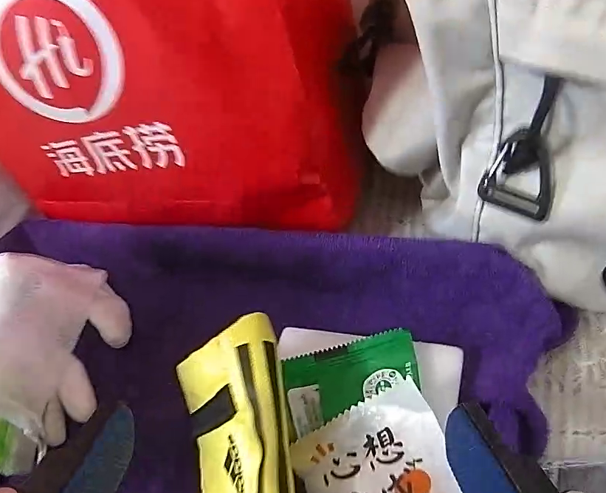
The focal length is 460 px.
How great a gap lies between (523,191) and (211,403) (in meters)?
0.155

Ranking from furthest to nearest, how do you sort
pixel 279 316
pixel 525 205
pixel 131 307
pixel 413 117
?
pixel 131 307
pixel 279 316
pixel 413 117
pixel 525 205

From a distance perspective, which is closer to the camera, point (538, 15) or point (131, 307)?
point (538, 15)

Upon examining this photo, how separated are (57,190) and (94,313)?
0.091 metres

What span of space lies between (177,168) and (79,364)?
12.0 cm

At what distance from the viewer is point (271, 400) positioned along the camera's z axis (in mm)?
139

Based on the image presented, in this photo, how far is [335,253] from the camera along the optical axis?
0.727ft

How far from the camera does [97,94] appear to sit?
0.194 metres

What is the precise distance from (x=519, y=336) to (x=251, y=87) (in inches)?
5.88

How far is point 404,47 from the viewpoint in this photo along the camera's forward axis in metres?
0.210

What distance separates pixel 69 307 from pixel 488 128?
0.759 ft

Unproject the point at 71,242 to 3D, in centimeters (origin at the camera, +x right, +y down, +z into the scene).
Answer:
(-15.7, -0.5, 28.0)

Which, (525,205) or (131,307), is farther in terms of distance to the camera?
(131,307)

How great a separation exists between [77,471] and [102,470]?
0.035 ft

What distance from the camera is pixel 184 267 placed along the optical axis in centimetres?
26.0

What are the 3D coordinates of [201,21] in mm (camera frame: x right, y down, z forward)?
(-39, -89, 159)

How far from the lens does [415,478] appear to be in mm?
133

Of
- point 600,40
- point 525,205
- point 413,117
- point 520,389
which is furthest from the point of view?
point 413,117

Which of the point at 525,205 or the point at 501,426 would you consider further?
the point at 525,205

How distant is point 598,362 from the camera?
7.38 inches

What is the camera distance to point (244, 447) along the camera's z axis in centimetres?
13.5

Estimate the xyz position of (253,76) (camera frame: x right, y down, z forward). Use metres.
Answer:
(-0.020, -0.070, 0.177)

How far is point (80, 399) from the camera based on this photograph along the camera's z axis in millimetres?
209
